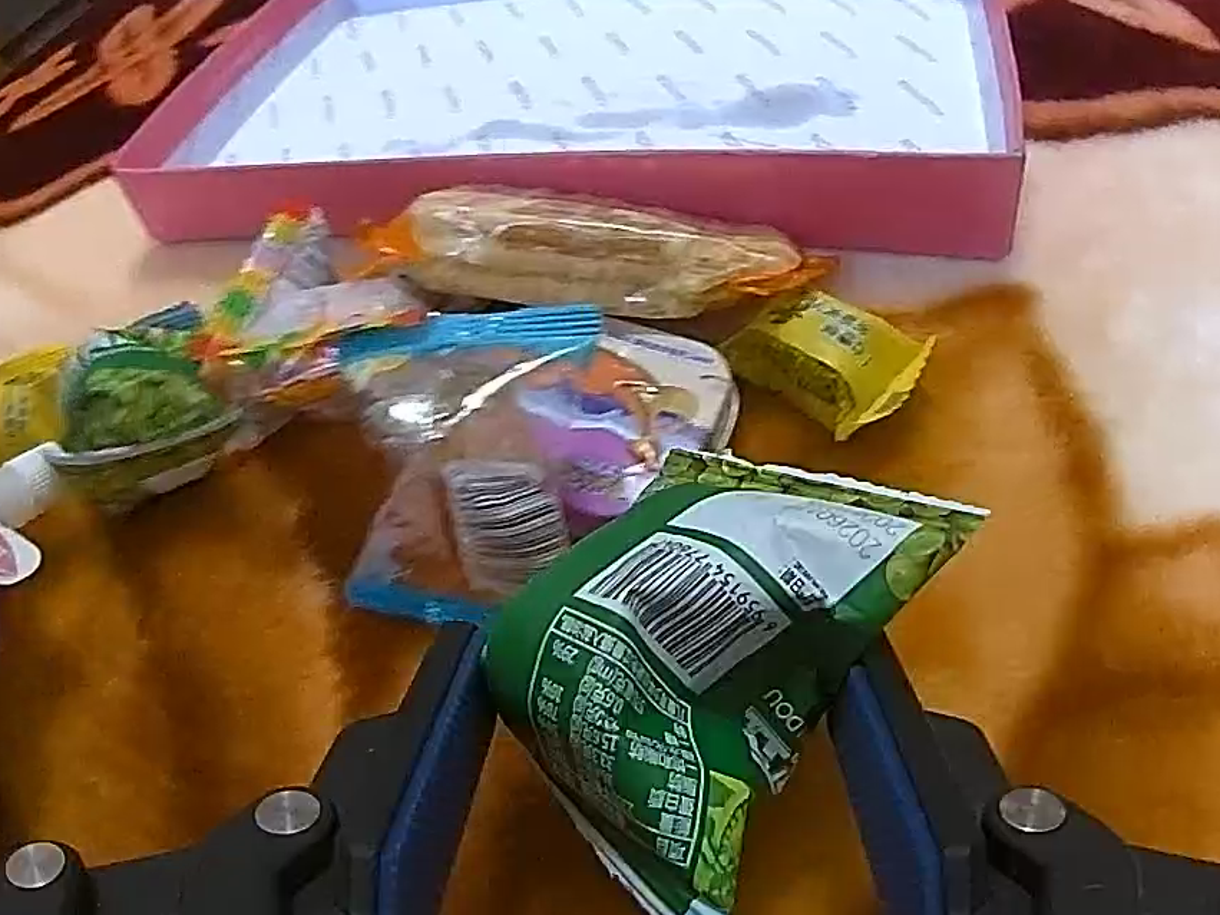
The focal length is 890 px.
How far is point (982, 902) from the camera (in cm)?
6.5
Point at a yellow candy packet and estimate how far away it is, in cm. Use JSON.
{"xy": [826, 354], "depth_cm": 17.6}
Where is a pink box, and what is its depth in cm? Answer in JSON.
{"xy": [810, 70], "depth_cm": 27.4}
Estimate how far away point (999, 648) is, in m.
0.149
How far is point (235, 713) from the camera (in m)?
0.157
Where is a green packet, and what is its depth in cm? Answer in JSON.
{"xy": [667, 666], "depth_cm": 10.0}
